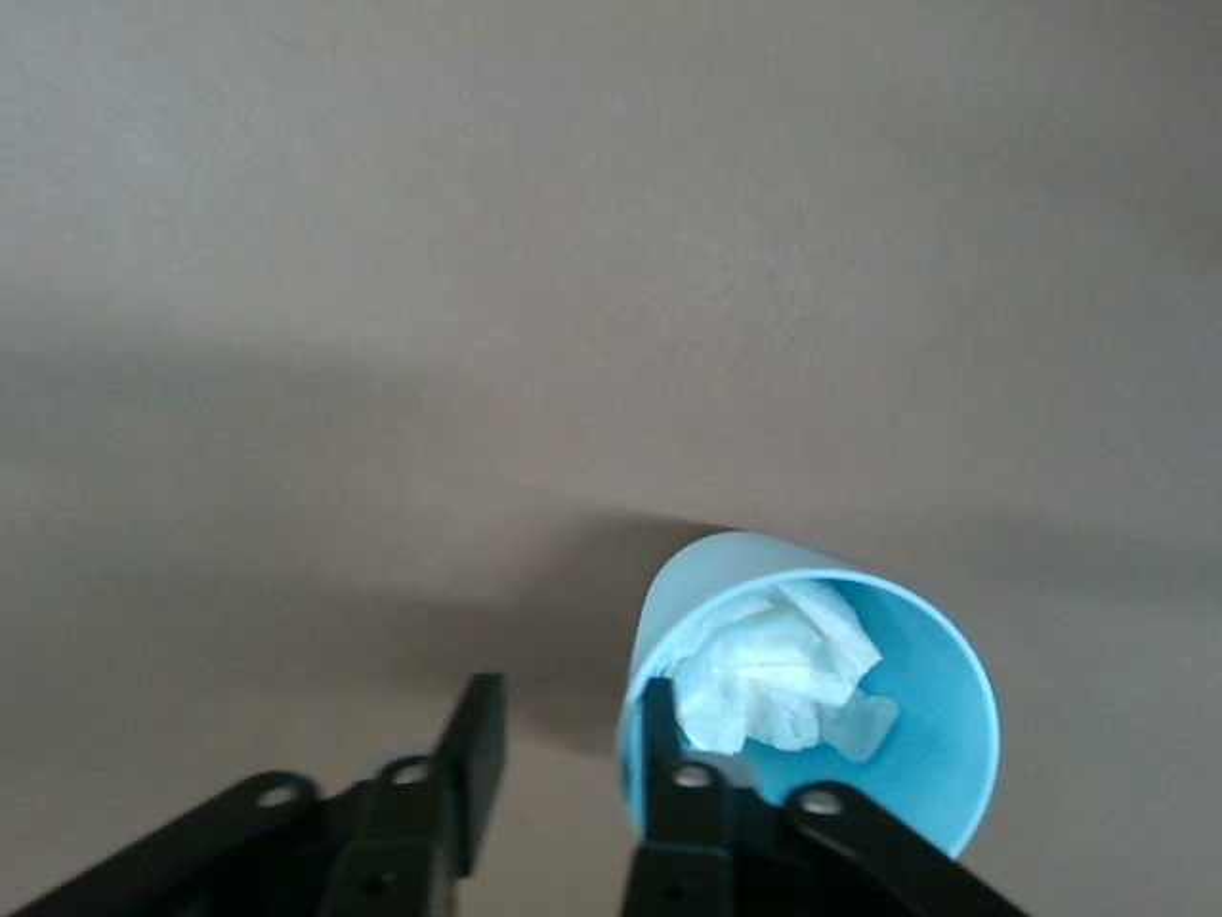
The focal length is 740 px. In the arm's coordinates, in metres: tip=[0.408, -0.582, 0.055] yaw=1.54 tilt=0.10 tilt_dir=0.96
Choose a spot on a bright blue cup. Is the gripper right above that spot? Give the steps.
Bright blue cup: at (930, 772)
Going straight down, the gripper lands at: (565, 639)
Offset right in the picture ≈ 0.083 m
Offset up in the picture ≈ -0.012 m
Picture right, in the arm's axes = (cos(yaw), sin(yaw)) = (cos(1.54), sin(1.54)) = (0.031, 1.000)
Picture up, in the arm's axes = (-sin(yaw), cos(yaw)) = (-1.000, 0.031)
Move = offset right × picture right + offset up × picture up = 0.083 × (0.031, 1.000) + (-0.012) × (-1.000, 0.031) = (0.015, 0.083) m
New position = tip + move = (0.408, -0.582) + (0.015, 0.083) = (0.423, -0.499) m
Length of the move = √(0.015² + 0.083²) = 0.084 m
Lined up (within 0.02 m)? 0.084 ≥ 0.02, so no
